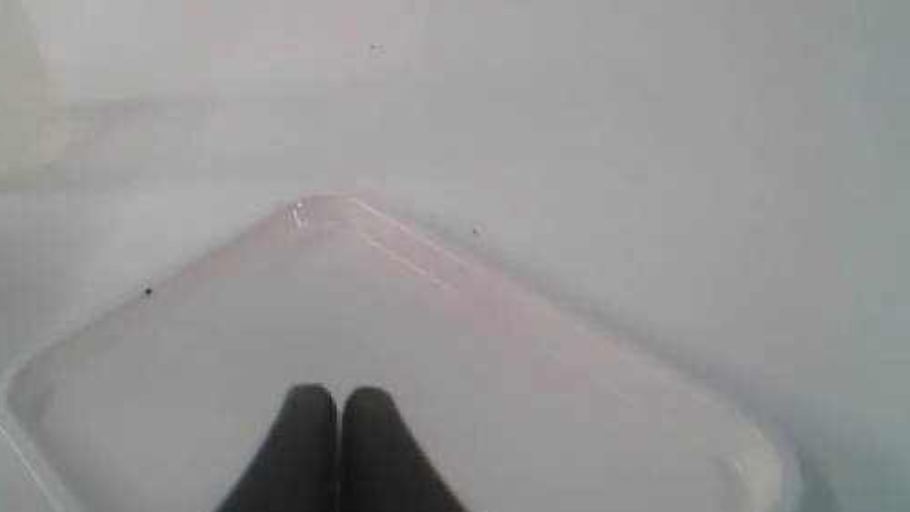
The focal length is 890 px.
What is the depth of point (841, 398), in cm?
29.8
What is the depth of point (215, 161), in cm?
48.2
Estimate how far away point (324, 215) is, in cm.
41.7
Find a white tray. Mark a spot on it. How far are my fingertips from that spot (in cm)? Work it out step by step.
Where the fingertips would meet: pixel (337, 492), depth ≈ 12.0 cm
White tray: pixel (510, 368), depth ≈ 33.0 cm
Ahead = object depth - fingertip depth = 33.0 - 12.0 = 21.0 cm
Right of the fingertips ≈ 6.6 cm
Down from the fingertips ≈ 1.4 cm
Straight-line distance = √(ahead² + right² + down²) = √(21.0² + 6.6² + 1.4²) = 22.1 cm
